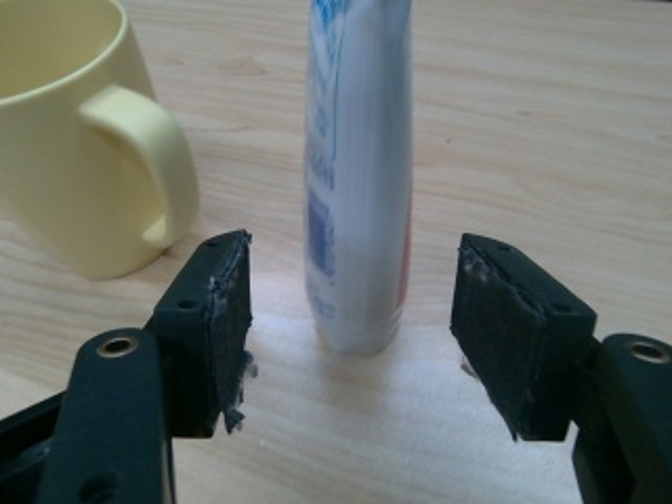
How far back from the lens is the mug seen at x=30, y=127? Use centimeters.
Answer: 14.0 centimeters
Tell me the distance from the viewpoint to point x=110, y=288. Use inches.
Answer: 8.4 inches
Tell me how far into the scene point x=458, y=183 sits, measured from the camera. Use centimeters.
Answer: 24.6 centimeters
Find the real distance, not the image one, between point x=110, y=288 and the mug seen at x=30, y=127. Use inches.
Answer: 3.7 inches
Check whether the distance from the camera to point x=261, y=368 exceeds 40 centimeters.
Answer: Nope
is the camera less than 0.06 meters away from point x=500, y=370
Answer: Nope
